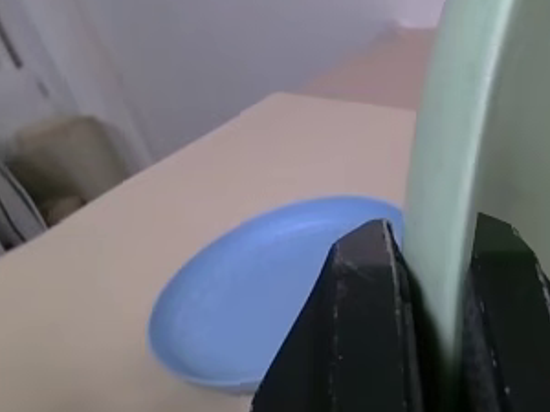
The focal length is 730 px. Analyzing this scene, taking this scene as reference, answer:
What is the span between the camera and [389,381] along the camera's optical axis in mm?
63

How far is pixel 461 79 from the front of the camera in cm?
7.0

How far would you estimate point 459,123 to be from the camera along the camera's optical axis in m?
0.070

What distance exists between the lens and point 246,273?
535mm

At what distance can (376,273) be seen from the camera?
0.237 ft

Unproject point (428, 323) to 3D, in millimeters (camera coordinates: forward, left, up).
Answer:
(73, -16, -12)

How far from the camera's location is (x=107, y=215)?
75.5 centimetres

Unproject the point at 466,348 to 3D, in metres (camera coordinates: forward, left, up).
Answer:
(0.070, -0.019, -0.014)

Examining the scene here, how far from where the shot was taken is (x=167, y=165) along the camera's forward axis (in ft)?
2.657

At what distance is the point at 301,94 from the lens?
841 millimetres

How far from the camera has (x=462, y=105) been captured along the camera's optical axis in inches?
2.73

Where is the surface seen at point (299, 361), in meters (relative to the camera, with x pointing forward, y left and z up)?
(0.068, -0.002, -0.014)
